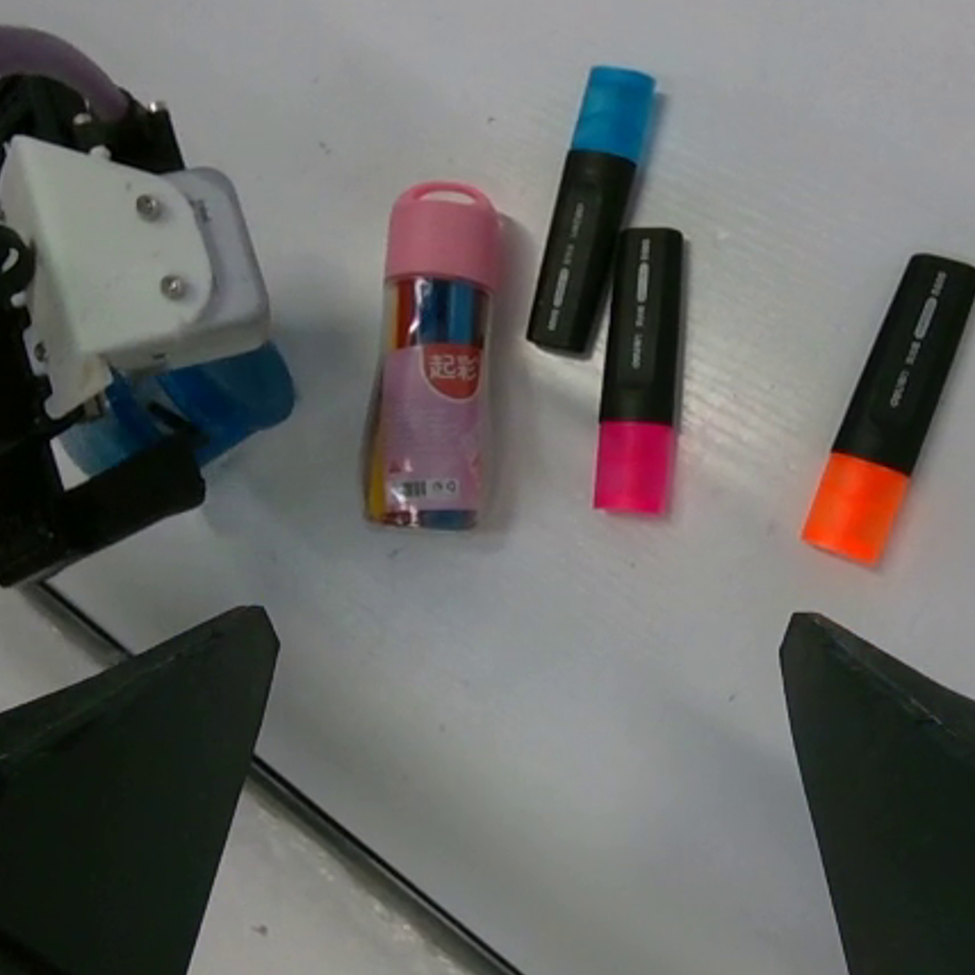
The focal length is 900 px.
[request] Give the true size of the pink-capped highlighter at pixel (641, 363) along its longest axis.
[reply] 4.1 inches
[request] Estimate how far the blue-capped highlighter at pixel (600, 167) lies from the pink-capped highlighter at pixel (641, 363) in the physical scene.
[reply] 3.0 inches
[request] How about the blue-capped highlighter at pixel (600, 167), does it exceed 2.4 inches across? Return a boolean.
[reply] false
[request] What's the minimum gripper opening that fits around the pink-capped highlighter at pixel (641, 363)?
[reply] 1.0 inches
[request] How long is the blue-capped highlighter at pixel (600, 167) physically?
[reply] 4.2 inches
